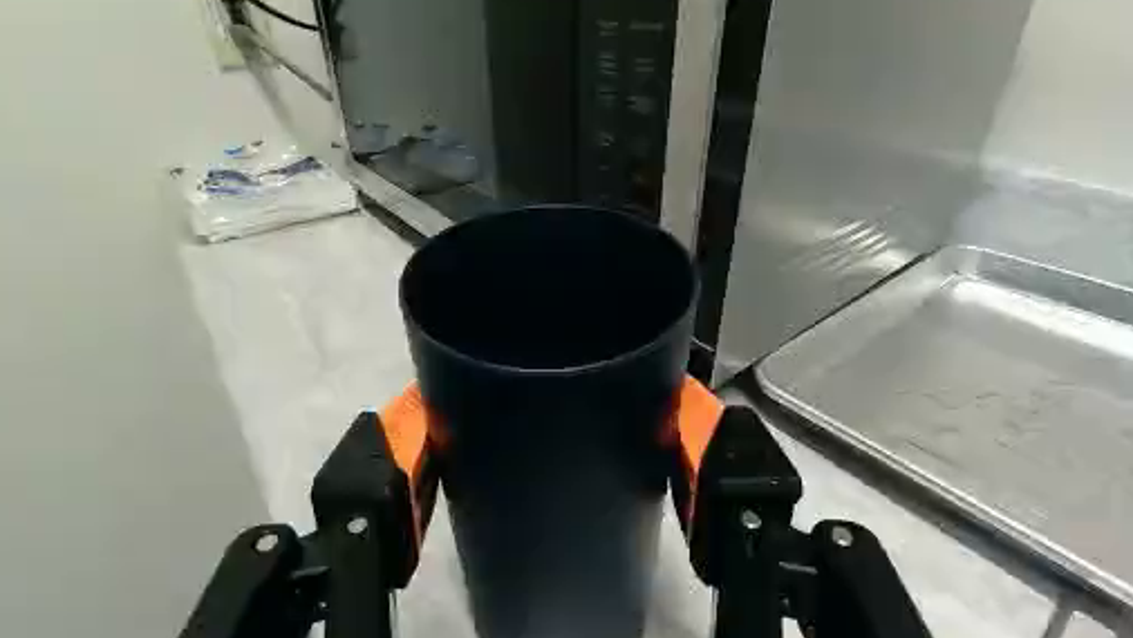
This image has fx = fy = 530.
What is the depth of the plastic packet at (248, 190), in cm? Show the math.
Real span: about 15.5 cm
Edge pixels: (190, 204), (334, 171)
Span in pixels = sqrt((334 - 190)^2 + (204 - 171)^2) = 148 px
Distance from the camera = focal length * real span / span in pixels = 530 * 15.5 / 148 = 55.5 cm
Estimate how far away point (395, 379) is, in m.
0.368
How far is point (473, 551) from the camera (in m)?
0.149
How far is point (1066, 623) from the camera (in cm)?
21.5
